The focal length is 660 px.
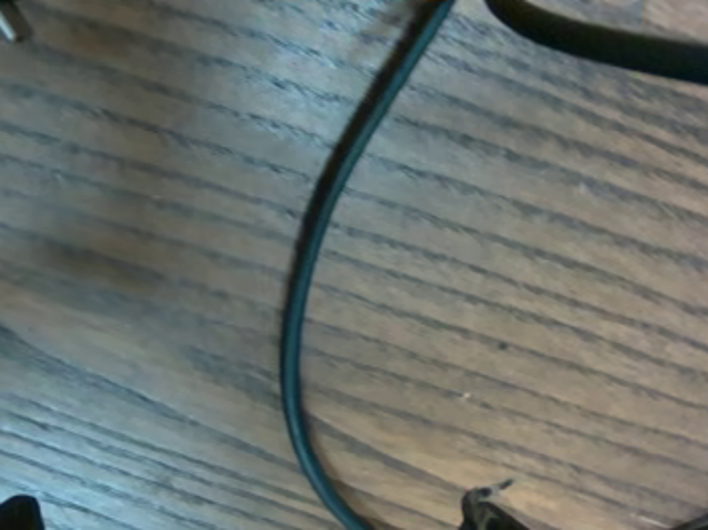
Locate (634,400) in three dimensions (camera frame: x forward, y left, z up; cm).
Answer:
(16.8, -6.7, -3.3)

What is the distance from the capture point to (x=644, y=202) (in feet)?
0.513

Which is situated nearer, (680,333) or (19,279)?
(19,279)

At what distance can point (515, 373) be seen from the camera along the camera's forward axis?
0.515 ft

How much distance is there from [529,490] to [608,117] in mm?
89

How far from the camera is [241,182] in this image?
130mm

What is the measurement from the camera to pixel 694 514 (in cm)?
18.2

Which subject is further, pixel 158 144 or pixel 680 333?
pixel 680 333

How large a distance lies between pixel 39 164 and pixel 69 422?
5.4cm

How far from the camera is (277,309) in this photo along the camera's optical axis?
138 millimetres

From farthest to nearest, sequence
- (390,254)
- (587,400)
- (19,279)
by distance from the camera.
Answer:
(587,400) > (390,254) > (19,279)

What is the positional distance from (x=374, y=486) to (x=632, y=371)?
67mm

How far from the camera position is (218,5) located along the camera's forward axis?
122mm

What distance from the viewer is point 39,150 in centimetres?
11.8

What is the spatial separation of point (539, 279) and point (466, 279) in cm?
1.7

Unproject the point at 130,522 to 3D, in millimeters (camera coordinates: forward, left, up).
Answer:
(139, 50, -58)

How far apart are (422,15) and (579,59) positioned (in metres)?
0.035

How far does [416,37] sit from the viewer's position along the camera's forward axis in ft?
0.433

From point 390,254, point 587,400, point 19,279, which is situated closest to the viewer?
point 19,279

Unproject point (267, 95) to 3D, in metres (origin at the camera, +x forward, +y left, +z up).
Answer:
(0.128, 0.017, 0.033)

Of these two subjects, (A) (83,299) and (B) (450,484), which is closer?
(A) (83,299)

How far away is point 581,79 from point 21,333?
4.98 inches

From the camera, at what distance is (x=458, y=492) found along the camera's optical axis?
160 mm
